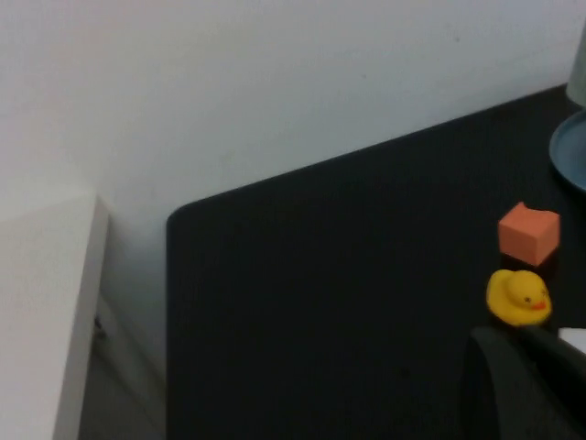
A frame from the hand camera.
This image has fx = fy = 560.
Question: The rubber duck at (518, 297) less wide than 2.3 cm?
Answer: No.

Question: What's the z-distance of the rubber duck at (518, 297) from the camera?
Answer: Around 18.6 in.

